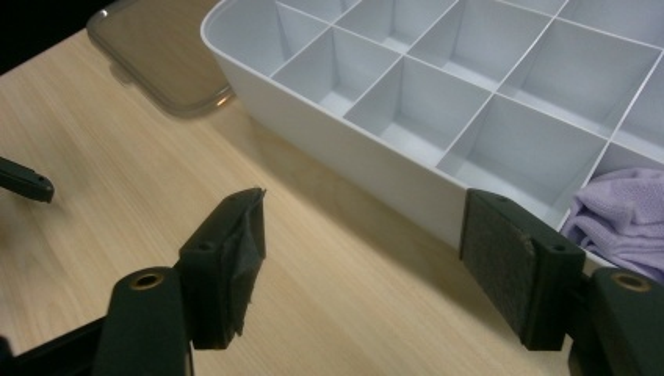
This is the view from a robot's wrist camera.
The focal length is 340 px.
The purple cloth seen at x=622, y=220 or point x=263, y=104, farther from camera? Between point x=263, y=104 and the purple cloth seen at x=622, y=220, the one that lies farther from the camera is point x=263, y=104.
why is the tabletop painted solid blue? The tabletop isn't blue, it's a light wood-grain surface.
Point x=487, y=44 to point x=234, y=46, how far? In the real scene, point x=487, y=44 and point x=234, y=46 are separated by 19.4cm, point to point.
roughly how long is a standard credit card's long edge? About 8.6 cm
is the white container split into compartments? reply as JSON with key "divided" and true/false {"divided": true}
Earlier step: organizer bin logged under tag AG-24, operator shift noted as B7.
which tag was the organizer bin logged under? AG-24
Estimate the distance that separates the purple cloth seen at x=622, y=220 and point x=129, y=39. In the real scene, the purple cloth seen at x=622, y=220 and point x=129, y=39 are separated by 44.3cm, point to point.
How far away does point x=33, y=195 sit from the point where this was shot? Looking through the camera, point x=33, y=195 is about 24.4cm away.
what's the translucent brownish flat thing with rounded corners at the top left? It looks like a plastic lid lying on the table.
